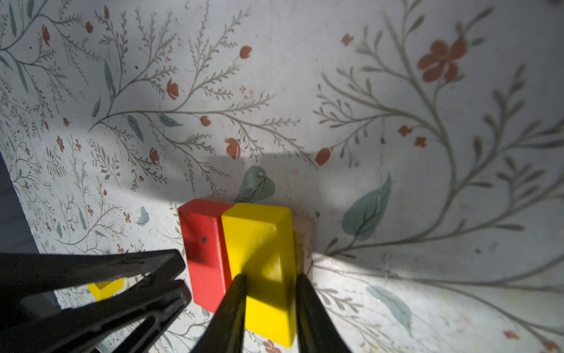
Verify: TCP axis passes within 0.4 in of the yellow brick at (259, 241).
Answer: No.
